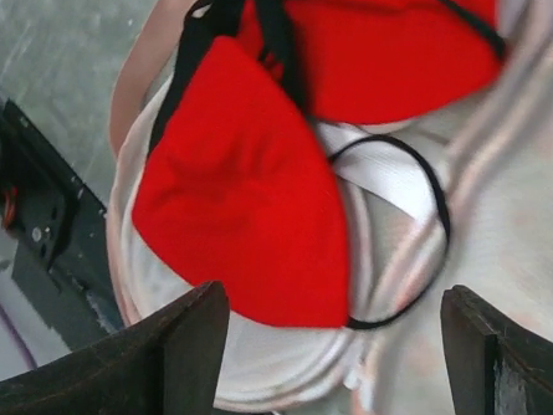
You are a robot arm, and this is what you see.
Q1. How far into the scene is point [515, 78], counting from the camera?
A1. 7.9 in.

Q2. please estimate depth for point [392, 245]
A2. 9.0 in.

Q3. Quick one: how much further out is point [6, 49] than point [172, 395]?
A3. 13.7 in.

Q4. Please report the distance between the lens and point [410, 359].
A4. 9.6 in.

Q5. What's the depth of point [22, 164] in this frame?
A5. 16.9 in.

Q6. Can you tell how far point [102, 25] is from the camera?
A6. 14.5 in.

